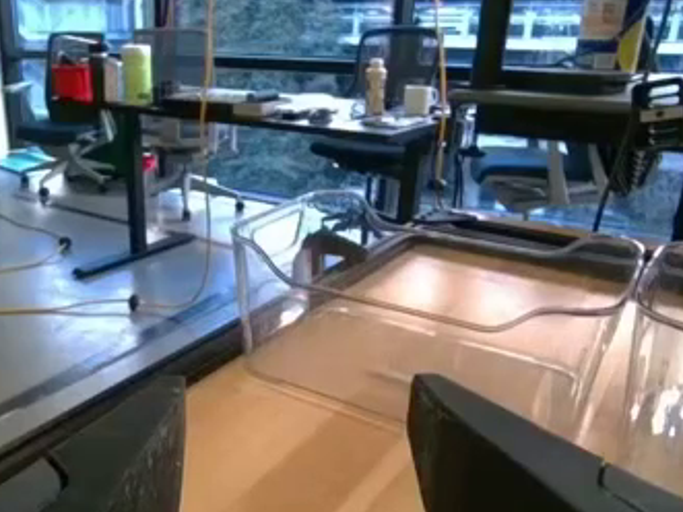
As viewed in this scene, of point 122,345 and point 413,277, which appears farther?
point 122,345

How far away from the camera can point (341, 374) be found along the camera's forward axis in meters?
0.51

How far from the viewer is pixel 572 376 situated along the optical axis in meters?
0.54

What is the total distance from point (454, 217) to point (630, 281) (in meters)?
0.22

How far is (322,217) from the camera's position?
72.4cm

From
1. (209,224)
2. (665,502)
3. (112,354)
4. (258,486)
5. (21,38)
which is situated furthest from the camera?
(21,38)

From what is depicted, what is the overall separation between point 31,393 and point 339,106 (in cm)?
146.8

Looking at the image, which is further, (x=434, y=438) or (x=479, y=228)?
(x=479, y=228)

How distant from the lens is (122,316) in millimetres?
2556

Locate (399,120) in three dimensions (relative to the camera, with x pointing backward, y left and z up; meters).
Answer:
(-2.293, -0.177, 0.444)

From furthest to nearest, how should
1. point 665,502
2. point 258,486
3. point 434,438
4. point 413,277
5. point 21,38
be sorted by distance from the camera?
point 21,38, point 413,277, point 258,486, point 434,438, point 665,502

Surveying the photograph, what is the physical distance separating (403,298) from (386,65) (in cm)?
206.0

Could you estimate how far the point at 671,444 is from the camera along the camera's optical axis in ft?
1.51

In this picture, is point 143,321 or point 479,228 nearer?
point 479,228

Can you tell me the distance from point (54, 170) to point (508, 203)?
10.205 feet

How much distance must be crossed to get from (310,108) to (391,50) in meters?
0.42

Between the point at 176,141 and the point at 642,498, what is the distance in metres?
3.18

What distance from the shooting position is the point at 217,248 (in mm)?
3377

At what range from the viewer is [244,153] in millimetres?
3903

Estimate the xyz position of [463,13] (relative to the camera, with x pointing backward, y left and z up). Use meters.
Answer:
(-3.338, -0.550, 1.139)

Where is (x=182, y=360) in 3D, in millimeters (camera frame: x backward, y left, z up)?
(-469, 115, -75)

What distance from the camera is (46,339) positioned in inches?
91.52

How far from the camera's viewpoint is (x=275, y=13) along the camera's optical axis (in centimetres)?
382.9
